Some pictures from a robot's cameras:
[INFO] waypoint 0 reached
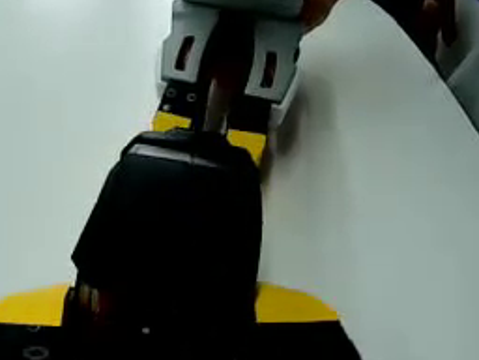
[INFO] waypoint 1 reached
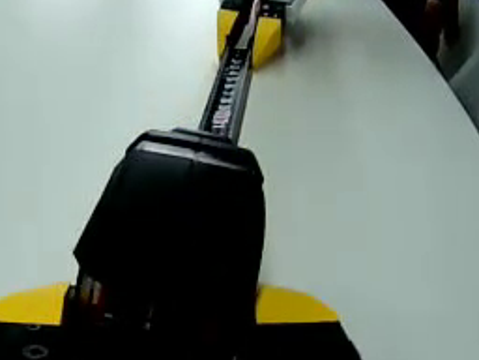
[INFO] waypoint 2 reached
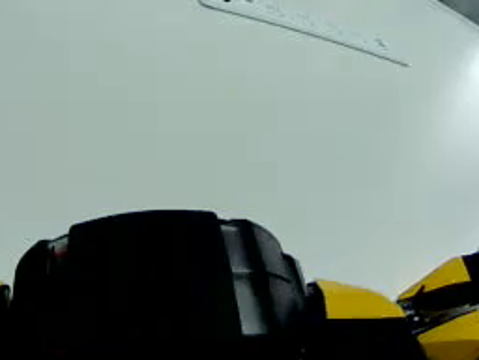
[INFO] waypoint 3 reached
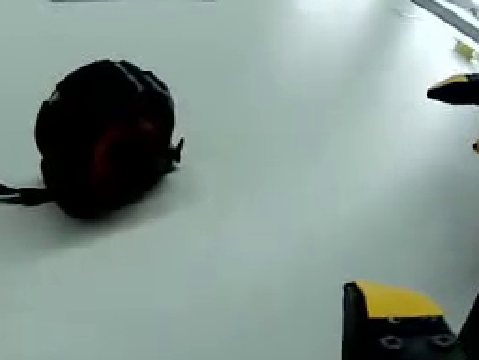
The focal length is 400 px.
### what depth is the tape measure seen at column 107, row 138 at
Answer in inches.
Around 8.1 inches

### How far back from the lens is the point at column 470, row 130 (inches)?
Around 23.8 inches

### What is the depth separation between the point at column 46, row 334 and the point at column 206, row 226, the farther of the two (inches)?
Around 3.7 inches

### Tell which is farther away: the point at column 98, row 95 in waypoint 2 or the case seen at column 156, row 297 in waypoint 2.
The point at column 98, row 95 in waypoint 2

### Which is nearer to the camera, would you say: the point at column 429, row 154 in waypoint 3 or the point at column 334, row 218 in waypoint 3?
The point at column 334, row 218 in waypoint 3

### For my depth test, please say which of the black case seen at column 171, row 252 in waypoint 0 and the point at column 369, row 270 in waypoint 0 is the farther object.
The point at column 369, row 270 in waypoint 0

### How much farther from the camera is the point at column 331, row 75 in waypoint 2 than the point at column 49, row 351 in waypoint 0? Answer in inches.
11.3 inches

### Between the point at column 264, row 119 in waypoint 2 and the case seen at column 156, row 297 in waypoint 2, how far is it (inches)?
Around 8.2 inches

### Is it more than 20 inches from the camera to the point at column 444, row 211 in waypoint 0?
No

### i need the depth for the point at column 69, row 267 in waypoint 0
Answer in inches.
Around 6.3 inches

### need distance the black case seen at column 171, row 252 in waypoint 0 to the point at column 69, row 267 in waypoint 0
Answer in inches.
Around 3.8 inches

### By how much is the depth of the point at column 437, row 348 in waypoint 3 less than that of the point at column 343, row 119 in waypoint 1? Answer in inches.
8.6 inches

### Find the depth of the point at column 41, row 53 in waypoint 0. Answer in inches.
Around 11.4 inches

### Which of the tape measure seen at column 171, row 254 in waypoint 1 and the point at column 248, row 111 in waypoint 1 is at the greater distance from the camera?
The point at column 248, row 111 in waypoint 1

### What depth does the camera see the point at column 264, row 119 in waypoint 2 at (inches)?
Around 10.8 inches

